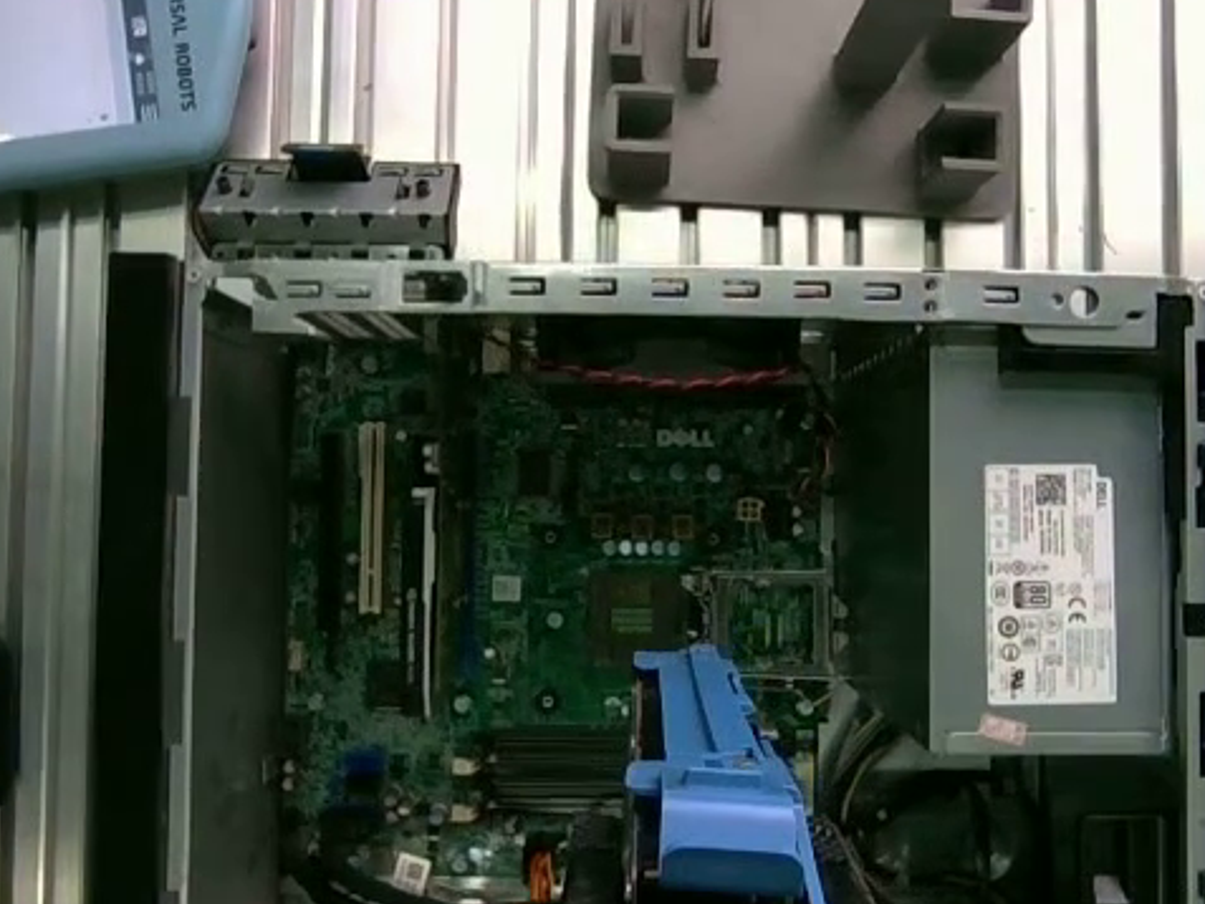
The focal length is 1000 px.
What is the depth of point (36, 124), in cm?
44.5
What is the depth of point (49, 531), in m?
0.468
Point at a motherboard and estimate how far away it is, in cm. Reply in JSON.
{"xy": [514, 523], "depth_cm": 45.9}
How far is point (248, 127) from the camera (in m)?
0.475
